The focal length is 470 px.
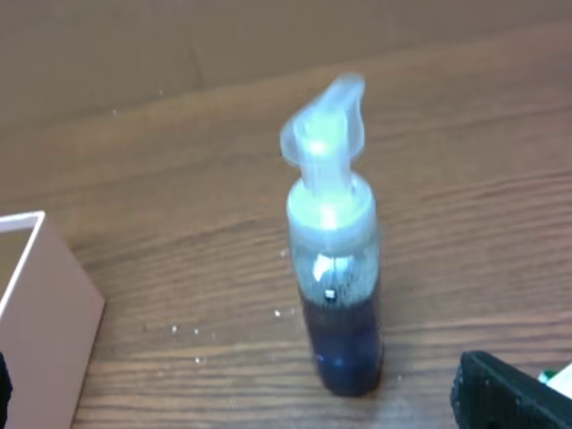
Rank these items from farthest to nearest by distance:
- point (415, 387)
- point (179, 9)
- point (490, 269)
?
point (179, 9) → point (490, 269) → point (415, 387)

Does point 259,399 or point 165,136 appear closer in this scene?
point 259,399

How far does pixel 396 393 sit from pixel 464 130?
0.261 m

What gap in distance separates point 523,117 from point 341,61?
0.217m

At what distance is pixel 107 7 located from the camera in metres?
0.505

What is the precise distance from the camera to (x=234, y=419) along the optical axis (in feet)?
0.934

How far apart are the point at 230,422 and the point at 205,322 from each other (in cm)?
7.5

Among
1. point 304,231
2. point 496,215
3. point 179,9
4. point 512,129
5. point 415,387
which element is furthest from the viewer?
point 179,9

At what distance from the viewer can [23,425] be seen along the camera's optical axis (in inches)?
9.57

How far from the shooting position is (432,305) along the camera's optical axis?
323 millimetres

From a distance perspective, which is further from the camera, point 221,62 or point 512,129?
point 221,62

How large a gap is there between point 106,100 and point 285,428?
1.548 feet

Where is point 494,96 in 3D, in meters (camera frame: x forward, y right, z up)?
(0.478, 0.198, 0.114)

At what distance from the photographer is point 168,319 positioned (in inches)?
13.53

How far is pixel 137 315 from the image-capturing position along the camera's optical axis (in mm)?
349

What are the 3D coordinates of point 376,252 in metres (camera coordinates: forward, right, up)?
(0.232, 0.042, -0.018)

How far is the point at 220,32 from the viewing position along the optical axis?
21.18 inches

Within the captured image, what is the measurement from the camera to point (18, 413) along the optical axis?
240 mm

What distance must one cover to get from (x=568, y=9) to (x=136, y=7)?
0.481m

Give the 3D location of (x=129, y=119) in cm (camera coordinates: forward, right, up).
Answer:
(56.7, -19.7, 12.0)

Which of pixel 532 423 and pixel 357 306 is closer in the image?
pixel 532 423

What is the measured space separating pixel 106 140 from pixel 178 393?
0.347m

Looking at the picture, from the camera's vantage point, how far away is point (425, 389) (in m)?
0.284
